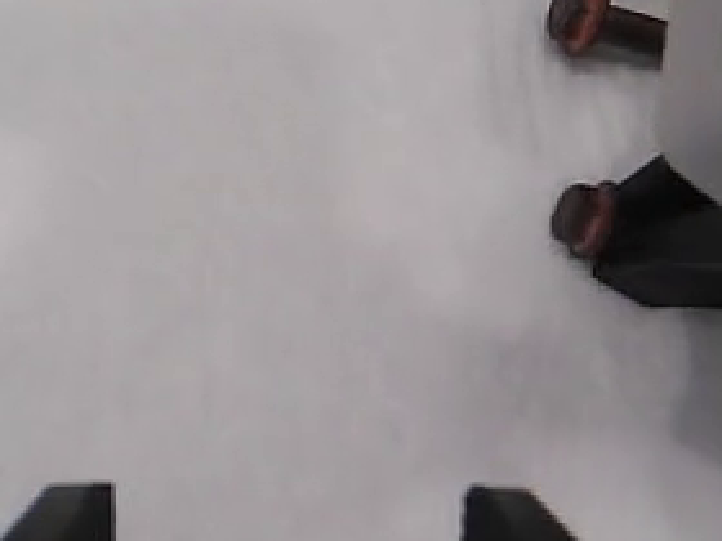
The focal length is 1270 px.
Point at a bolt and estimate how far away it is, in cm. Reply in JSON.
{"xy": [584, 212], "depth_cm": 32.9}
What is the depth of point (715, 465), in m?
0.327
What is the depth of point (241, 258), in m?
0.325
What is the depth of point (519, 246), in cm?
34.1
